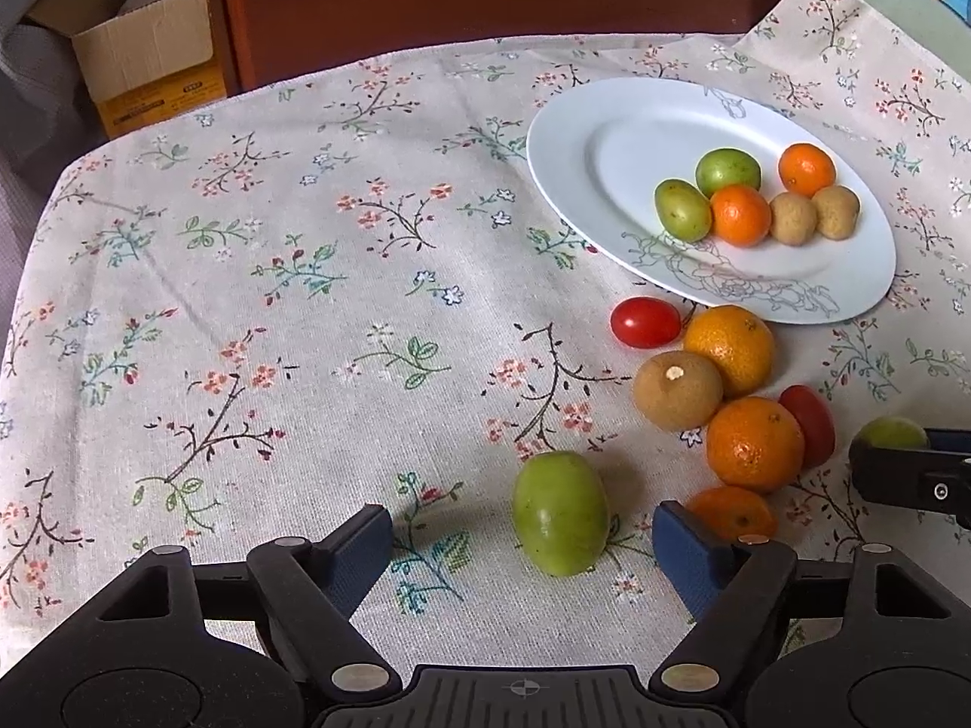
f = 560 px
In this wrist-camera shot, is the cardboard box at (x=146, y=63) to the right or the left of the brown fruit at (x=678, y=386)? left
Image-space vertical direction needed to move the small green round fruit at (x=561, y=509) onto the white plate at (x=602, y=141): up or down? up
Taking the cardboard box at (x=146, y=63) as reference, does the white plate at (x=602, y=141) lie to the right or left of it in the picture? right
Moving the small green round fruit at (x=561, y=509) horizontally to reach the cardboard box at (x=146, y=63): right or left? left
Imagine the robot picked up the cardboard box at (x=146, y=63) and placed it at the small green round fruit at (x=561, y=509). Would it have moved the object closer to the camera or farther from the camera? closer
